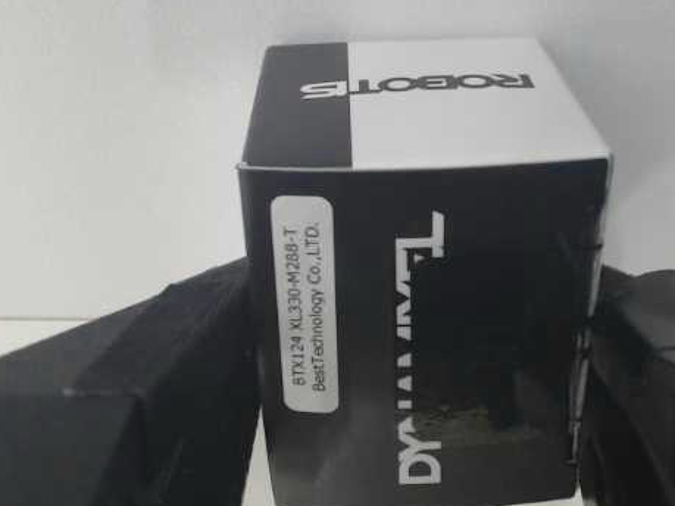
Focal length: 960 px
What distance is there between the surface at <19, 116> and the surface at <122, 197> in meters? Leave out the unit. 0.023
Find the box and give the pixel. <419, 318>
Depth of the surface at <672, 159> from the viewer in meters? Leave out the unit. 0.176
